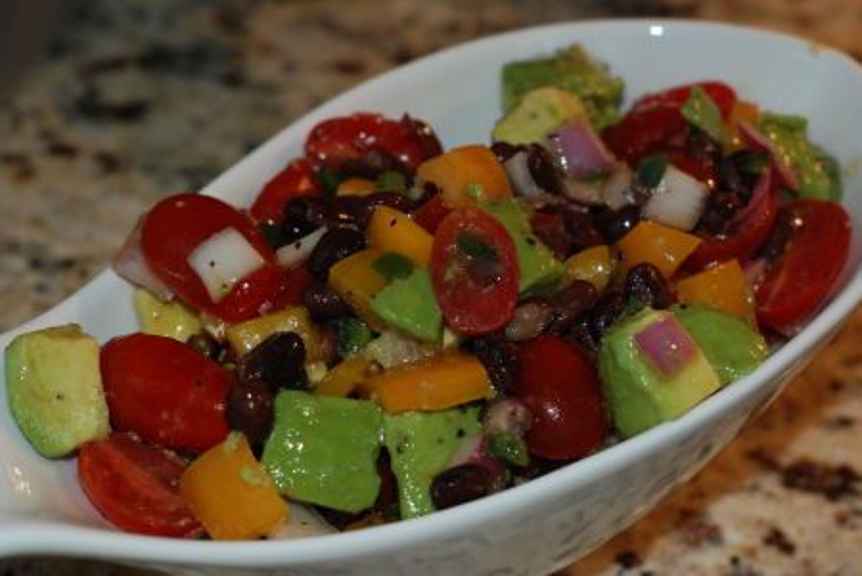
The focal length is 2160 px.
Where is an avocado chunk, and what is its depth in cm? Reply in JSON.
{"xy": [644, 381], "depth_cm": 33.7}
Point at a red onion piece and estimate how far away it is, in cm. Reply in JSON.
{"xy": [138, 266], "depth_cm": 36.8}
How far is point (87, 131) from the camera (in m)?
0.519
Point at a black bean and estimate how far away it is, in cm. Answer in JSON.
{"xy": [276, 362], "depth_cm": 34.7}
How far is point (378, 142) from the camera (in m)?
0.399
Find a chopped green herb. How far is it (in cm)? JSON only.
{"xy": [703, 113], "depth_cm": 40.0}
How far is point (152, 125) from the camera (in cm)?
52.1
